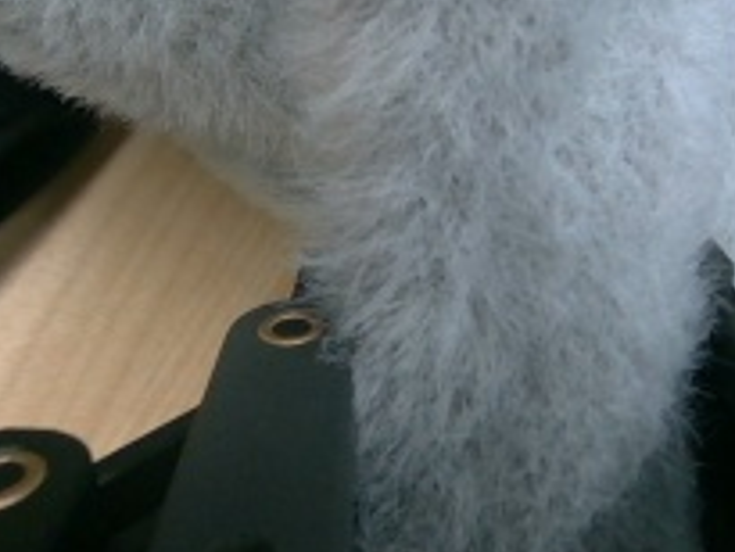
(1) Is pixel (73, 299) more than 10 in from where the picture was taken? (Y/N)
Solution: N.
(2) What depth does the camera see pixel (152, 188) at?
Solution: 0.148 m.
